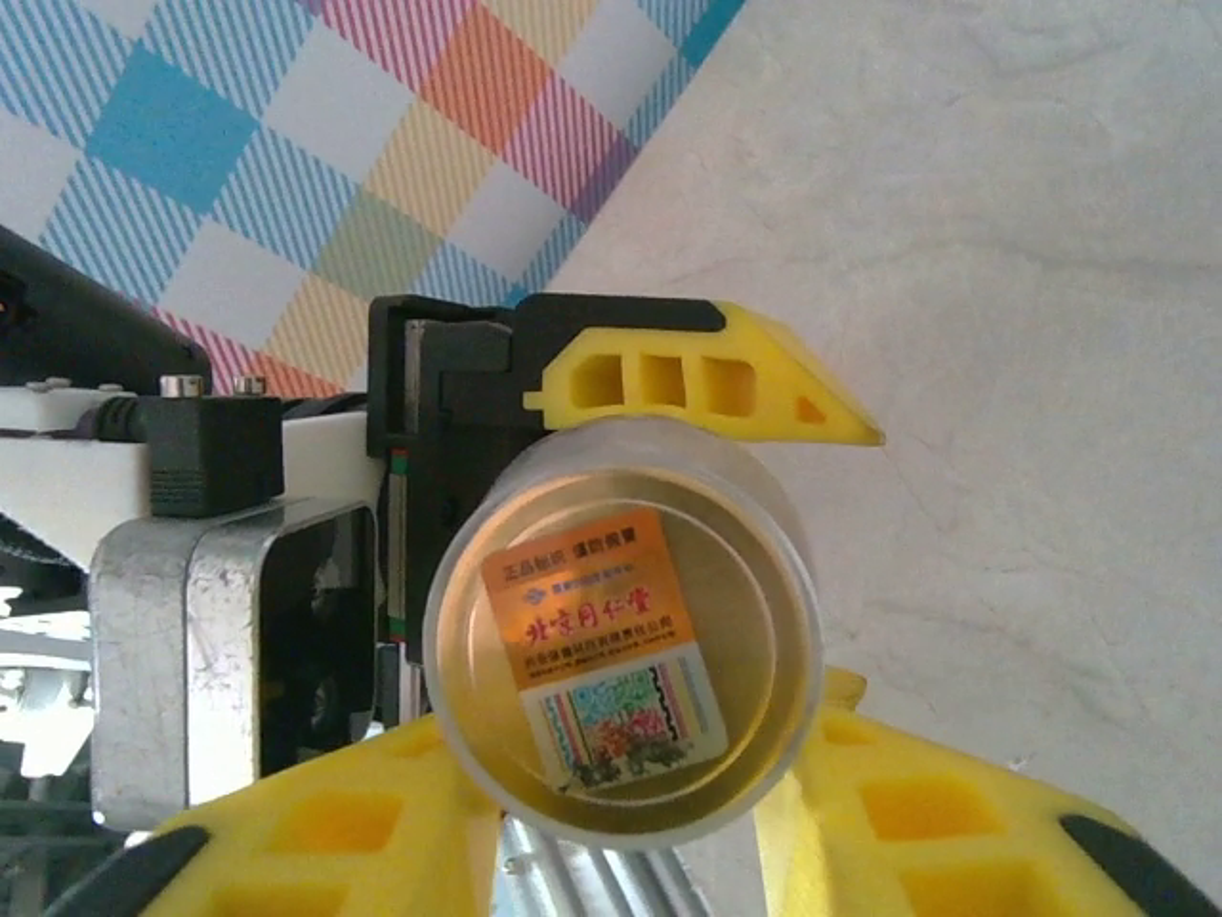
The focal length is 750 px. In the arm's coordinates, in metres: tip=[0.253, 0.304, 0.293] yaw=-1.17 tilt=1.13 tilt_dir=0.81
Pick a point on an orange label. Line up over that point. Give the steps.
Orange label: pixel (587, 600)
Where the gripper would land: (1102, 838)
Gap right in the image ~ 0.015 m (measured in the arm's xy plane; from this camera angle, the point appears left of the landing spot)
Gap up in the image ~ 0.009 m
Image right, in the arm's axes = (cos(yaw), sin(yaw)) = (cos(-1.17), sin(-1.17)) = (0.390, -0.921)
Image up, in the arm's axes = (-sin(yaw), cos(yaw)) = (0.921, 0.390)
Move = gap right * image right + gap up * image up = 0.015 * (0.390, -0.921) + 0.009 * (0.921, 0.390) = (0.014, -0.010) m
Target = tip + move = (0.253, 0.304) + (0.014, -0.010) = (0.267, 0.294) m
Distance to move = sqrt(0.014**2 + (-0.010)**2) = 0.017 m
Lined up to begin with (within 0.02 m)? 0.017 < 0.02, so yes
